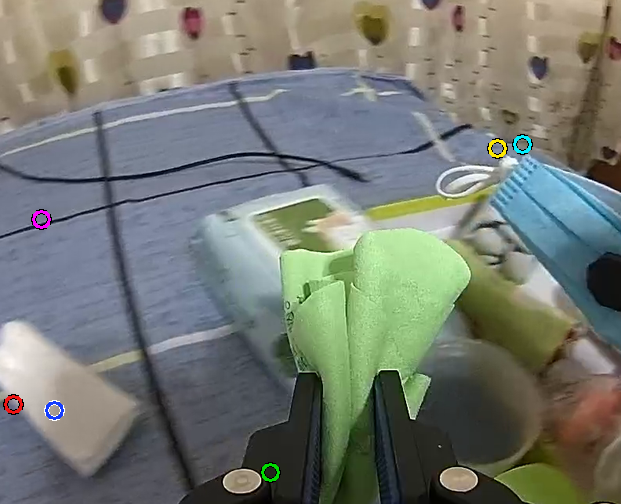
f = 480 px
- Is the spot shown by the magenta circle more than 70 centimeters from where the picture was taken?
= No
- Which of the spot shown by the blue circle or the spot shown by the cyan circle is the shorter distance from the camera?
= spot shown by the blue circle
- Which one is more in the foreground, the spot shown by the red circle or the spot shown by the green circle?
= spot shown by the green circle
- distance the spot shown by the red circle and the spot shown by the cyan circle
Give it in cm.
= 94.6
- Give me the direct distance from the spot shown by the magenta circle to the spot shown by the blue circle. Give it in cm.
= 20.5
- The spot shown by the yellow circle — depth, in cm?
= 47.0
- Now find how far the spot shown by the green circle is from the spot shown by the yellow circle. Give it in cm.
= 46.1
